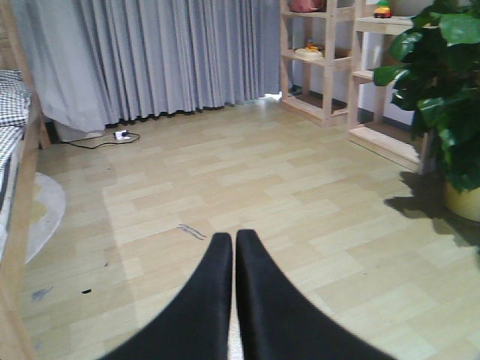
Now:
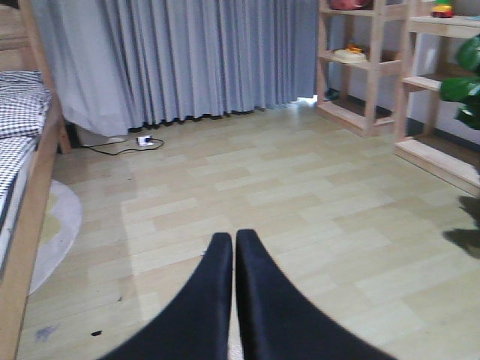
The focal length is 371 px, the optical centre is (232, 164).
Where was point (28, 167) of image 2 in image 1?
[18, 152]
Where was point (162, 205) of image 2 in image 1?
[140, 189]
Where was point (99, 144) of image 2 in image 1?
[77, 139]
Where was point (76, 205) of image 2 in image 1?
[60, 192]
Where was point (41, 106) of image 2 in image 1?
[25, 101]
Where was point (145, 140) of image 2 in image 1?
[122, 134]
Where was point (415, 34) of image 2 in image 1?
[362, 32]
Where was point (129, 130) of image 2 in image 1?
[106, 125]
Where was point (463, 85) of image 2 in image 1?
[390, 72]
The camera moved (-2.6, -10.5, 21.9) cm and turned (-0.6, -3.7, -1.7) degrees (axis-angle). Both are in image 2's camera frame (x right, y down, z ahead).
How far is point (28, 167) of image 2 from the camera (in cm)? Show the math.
In image 1: (18, 152)
Lens distortion: small
With the camera's turn undone = (18, 152) rotated by (0.6, 3.7, 1.7) degrees = (49, 143)
Parallax in y = 143 - 167 = -24 px
Pixels from centre = 143 - 164 = -21 px
Depth = (focal length * move down - pixels from centre * move ahead) / parallax = (371 * (-10.5) - (-21) * 21.9) / (-24) = (-3895.5 - (-459.9)) / (-24) = -3435.6 / (-24) = 143.2 cm
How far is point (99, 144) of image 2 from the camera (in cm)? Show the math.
In image 1: (77, 139)
Lens distortion: small
With the camera's turn undone = (77, 139) rotated by (0.6, 3.7, 1.7) degrees = (105, 132)
Parallax in y = 132 - 144 = -12 px
Pixels from centre = 132 - 164 = -32 px
Depth = (focal length * move down - pixels from centre * move ahead) / parallax = (371 * (-10.5) - (-32) * 21.9) / (-12) = (-3895.5 - (-700.8)) / (-12) = -3194.7 / (-12) = 266.2 cm
